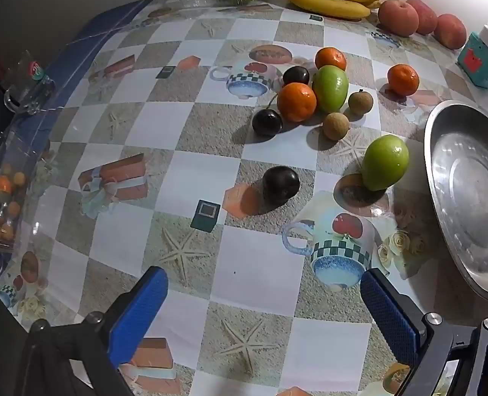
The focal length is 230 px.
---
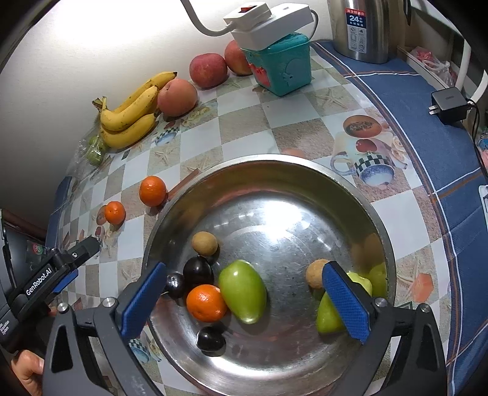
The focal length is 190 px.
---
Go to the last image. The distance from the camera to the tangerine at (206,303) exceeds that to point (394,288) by 4.6 cm.
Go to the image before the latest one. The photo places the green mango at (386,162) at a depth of 15.9 cm.
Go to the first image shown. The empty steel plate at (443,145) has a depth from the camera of 18.7 cm.
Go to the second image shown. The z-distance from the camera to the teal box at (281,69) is 19.1 cm.
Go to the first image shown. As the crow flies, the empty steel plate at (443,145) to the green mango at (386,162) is 12.1 cm.
